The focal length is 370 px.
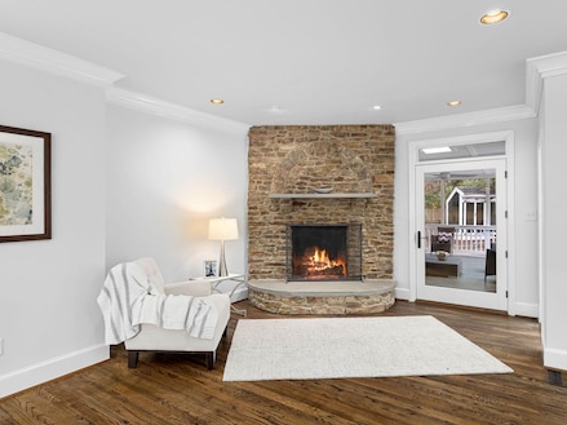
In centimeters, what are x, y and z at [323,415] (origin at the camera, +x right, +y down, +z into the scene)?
(27, 135, 249)

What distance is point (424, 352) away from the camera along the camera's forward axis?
354 centimetres

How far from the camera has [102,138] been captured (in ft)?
11.3

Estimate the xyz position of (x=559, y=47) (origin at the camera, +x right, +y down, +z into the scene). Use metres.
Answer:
(2.14, -1.28, 2.86)

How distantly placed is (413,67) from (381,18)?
40.4 inches

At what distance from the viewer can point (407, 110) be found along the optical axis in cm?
474

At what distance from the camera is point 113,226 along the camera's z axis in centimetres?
391

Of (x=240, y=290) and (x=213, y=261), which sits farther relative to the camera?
(x=240, y=290)

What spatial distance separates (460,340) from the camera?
12.6 ft

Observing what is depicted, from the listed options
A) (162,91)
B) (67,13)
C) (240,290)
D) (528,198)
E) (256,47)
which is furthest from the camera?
(240,290)

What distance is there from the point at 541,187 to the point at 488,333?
1702 mm

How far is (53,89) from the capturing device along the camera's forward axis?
3060mm

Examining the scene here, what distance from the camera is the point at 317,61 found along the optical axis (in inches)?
125

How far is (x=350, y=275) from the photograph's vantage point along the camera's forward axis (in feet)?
18.5

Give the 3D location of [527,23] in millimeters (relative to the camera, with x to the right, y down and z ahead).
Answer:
(1656, -1278, 2510)

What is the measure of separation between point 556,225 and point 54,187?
13.8 ft

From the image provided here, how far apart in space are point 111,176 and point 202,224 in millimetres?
1399

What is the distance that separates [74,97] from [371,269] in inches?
170

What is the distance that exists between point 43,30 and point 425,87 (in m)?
3.39

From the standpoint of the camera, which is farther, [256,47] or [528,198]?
[528,198]

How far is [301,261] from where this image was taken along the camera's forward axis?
18.7 feet

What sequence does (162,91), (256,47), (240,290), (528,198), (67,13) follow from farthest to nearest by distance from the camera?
(240,290) > (528,198) > (162,91) > (256,47) > (67,13)
